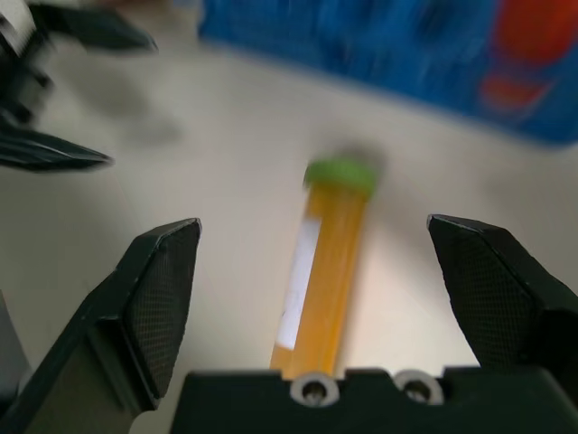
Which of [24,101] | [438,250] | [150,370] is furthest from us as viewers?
[24,101]

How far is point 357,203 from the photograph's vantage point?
16.4 cm

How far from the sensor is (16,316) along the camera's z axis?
0.787 feet

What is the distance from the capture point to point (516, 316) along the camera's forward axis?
0.218 feet

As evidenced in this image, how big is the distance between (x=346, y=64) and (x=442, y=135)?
0.063 meters

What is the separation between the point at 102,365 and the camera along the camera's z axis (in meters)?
0.060

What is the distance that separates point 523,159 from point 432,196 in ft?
0.137

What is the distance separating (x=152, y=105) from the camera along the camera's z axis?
0.797 feet

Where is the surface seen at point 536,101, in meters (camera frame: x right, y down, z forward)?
(0.107, -0.049, 0.152)

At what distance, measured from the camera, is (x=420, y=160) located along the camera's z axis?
0.571 feet

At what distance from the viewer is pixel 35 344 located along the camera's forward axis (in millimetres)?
227

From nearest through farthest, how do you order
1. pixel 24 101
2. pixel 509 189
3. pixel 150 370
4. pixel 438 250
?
pixel 150 370
pixel 438 250
pixel 509 189
pixel 24 101

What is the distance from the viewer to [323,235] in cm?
16.2

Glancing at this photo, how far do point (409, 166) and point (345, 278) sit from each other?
64 mm

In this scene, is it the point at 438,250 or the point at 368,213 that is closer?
the point at 438,250

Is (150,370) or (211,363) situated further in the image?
(211,363)

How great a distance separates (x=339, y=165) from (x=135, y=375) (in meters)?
0.125

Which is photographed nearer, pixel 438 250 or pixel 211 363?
pixel 438 250

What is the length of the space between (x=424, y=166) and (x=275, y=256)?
0.086 metres

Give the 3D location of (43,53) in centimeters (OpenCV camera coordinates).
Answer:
(-14.4, -9.7, 21.1)

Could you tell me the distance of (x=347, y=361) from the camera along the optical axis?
0.537 ft

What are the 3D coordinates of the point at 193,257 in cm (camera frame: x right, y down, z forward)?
(-2.5, 1.1, 9.7)

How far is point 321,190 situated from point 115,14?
0.560 ft
